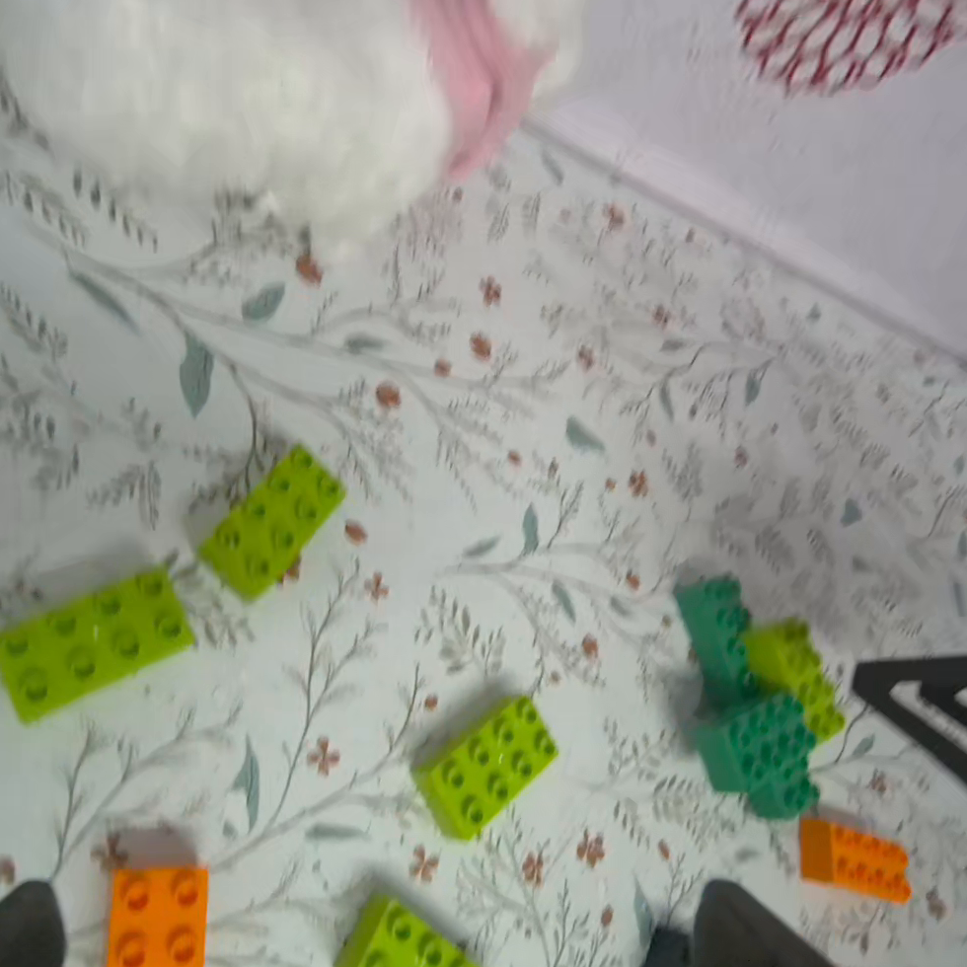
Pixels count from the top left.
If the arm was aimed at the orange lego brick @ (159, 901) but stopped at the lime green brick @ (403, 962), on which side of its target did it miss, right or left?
Right
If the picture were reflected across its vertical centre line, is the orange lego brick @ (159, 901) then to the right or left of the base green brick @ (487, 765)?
Right
